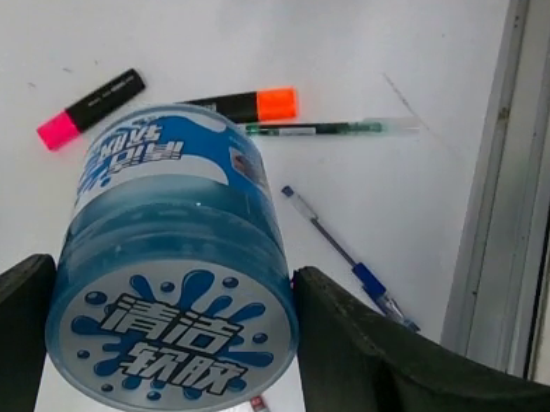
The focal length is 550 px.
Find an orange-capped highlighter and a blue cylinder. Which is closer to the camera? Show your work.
Orange-capped highlighter: at (265, 104), depth ≈ 46.4 cm
Blue cylinder: at (171, 324), depth ≈ 13.3 cm
Depths: 13.3 < 46.4
Closer: blue cylinder
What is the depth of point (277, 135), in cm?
47.0
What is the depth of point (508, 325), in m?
0.400
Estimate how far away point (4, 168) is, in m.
0.509
